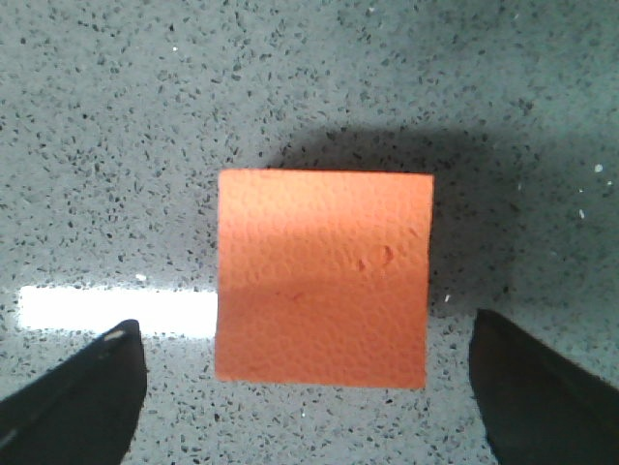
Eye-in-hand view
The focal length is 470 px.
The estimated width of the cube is 0.059 metres.
